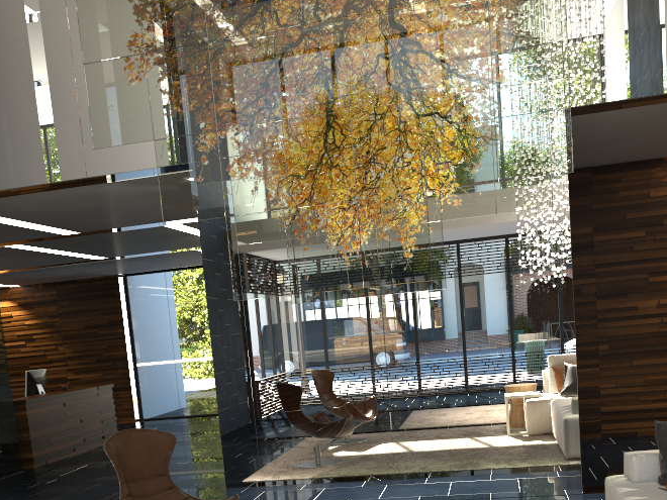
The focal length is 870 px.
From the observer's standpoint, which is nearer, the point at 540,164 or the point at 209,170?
the point at 540,164

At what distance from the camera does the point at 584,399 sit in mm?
9315

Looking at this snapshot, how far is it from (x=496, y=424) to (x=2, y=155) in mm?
4578

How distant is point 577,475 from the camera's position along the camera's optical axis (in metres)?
6.47

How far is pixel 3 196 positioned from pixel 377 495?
4113mm

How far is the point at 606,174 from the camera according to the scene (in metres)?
9.47

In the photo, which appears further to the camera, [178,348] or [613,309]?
[178,348]

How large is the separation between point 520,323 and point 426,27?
2164 millimetres

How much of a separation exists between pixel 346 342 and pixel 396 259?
1188 mm

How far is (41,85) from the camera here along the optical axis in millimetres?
7427

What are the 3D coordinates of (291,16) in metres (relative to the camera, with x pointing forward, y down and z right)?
(6.14, -1.45, -0.28)

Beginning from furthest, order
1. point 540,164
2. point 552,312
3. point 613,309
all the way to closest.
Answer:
point 613,309 → point 552,312 → point 540,164

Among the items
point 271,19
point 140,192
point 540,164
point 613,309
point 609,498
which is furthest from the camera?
point 613,309

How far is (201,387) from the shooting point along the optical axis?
16.5 meters

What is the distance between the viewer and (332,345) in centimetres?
686

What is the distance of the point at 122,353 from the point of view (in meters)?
16.4

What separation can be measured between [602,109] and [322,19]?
2219 millimetres

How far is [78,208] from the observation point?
8.74 m

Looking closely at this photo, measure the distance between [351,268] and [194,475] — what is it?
410 centimetres

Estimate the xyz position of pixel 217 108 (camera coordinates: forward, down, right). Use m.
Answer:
(6.18, -0.91, -0.78)

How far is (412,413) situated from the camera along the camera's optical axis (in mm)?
6715

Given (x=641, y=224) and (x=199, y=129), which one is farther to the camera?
(x=641, y=224)

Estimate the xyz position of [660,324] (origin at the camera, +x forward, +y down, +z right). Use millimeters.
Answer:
(9249, 787, 3370)
